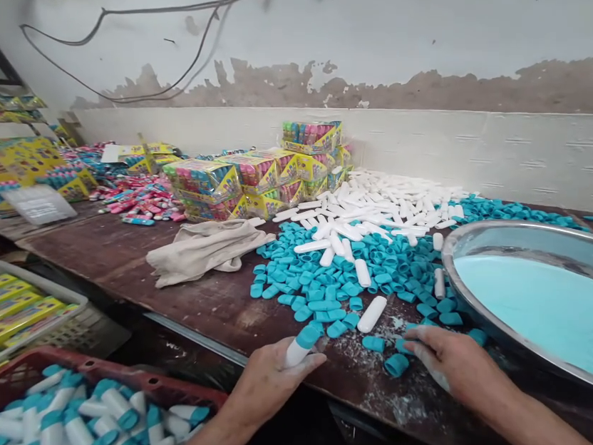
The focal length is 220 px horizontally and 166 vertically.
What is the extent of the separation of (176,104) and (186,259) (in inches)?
48.92

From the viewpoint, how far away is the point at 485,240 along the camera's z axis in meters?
0.441

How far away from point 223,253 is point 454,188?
2.906 feet

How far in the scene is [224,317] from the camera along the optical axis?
0.408 m

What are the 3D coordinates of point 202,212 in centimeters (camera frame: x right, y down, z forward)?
(-26.9, -4.2, 69.4)

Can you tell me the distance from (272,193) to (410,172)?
0.619m

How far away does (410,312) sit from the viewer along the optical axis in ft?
1.250

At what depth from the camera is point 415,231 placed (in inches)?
22.54

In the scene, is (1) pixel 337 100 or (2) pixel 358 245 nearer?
(2) pixel 358 245

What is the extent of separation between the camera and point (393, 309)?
39.2 centimetres

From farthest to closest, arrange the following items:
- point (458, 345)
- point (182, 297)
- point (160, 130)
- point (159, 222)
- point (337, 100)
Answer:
1. point (160, 130)
2. point (337, 100)
3. point (159, 222)
4. point (182, 297)
5. point (458, 345)

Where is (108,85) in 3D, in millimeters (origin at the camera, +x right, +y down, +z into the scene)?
(-1035, -1012, 1341)

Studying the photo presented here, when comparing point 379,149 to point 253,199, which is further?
point 379,149

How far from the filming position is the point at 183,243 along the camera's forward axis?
0.519 metres

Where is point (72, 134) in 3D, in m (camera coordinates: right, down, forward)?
(-1.709, -0.912, 1.920)

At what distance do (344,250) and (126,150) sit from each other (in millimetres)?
1534

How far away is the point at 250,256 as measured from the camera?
1.839ft

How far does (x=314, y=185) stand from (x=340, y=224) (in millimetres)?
272

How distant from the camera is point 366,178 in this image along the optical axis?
2.959 ft

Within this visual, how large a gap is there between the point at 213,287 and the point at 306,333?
0.874ft

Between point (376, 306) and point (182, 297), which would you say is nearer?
point (376, 306)

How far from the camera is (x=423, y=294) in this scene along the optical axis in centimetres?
39.6

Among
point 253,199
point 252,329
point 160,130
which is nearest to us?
point 252,329
